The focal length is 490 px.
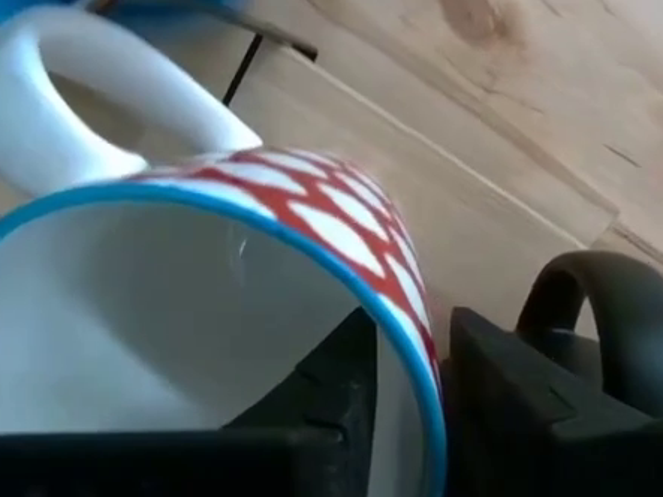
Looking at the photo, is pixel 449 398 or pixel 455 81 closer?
pixel 449 398

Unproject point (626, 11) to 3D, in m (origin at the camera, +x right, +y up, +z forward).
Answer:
(0.112, 0.090, 0.175)

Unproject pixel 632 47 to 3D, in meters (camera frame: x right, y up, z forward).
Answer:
(0.116, 0.078, 0.178)

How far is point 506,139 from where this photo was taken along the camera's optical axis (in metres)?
0.198

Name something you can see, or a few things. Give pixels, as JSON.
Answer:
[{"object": "white handle", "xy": [14, 120]}]

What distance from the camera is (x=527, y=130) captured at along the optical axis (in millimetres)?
196

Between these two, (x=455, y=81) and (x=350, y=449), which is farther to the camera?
(x=455, y=81)

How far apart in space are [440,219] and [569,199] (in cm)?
5.5

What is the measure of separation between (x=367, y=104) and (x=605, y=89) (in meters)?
0.095

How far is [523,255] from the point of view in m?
0.213

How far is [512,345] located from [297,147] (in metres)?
0.151

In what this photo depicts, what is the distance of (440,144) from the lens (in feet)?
0.668

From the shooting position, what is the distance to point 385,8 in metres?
0.190

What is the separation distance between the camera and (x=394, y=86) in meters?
0.199

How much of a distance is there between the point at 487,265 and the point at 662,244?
76mm

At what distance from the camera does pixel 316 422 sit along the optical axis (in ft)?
0.199

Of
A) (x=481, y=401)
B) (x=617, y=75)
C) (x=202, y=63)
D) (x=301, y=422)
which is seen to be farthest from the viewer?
(x=202, y=63)

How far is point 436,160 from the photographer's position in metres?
0.206
